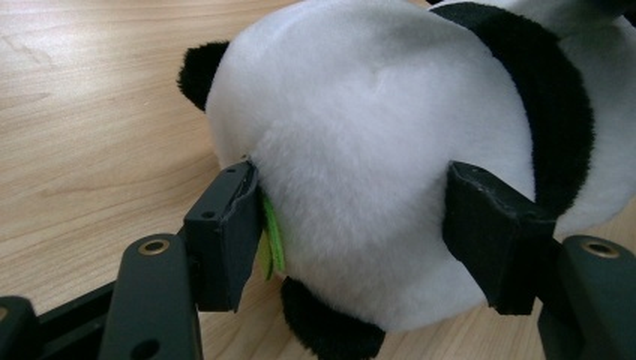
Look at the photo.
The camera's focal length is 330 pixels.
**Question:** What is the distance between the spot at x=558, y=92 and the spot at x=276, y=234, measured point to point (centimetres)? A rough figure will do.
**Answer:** About 11 centimeters

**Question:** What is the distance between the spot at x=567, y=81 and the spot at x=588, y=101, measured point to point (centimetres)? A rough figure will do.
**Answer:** About 1 centimeter

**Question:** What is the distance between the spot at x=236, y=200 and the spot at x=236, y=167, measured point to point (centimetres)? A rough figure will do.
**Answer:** About 2 centimeters

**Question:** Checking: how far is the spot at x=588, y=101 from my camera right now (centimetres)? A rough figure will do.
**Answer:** About 12 centimeters

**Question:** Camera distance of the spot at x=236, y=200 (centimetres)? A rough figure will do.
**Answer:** About 8 centimeters

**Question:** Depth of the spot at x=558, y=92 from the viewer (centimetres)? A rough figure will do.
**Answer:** About 12 centimeters

